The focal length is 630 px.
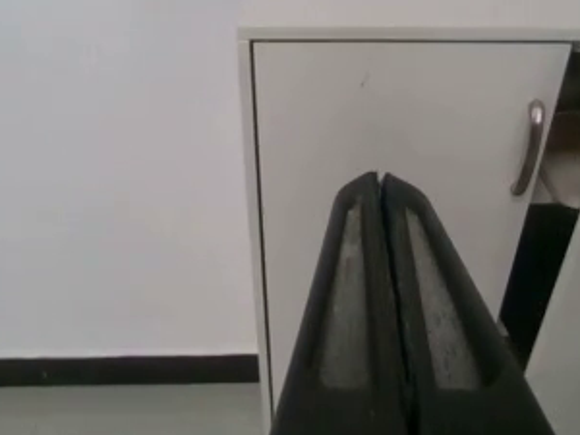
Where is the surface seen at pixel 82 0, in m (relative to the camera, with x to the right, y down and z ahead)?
(-0.222, -0.233, 0.696)

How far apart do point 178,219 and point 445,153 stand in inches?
18.70

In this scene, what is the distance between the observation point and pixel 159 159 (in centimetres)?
82.2

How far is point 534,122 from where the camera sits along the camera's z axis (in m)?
0.48

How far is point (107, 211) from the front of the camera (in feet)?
2.87

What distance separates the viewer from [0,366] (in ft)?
3.49

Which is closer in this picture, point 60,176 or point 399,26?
point 399,26

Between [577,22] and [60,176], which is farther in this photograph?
[60,176]

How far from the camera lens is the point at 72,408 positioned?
3.497ft

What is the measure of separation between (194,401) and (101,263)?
301 millimetres

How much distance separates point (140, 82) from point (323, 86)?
1.195ft

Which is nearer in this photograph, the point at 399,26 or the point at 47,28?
the point at 399,26

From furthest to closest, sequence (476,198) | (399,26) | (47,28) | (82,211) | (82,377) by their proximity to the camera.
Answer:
(82,377) > (82,211) > (47,28) > (476,198) > (399,26)

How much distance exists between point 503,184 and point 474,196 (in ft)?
0.09

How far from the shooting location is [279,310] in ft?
1.97

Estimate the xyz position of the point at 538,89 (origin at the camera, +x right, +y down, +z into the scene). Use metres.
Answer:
(0.189, -0.097, 0.469)

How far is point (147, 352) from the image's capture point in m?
1.06

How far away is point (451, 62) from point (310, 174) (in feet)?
0.45

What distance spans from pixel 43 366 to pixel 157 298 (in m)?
0.25

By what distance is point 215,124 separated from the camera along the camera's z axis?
0.79m

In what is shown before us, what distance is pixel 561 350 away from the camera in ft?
2.10

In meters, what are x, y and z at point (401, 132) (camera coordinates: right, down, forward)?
(0.087, -0.066, 0.486)

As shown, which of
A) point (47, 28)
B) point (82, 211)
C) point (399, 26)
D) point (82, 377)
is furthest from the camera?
point (82, 377)
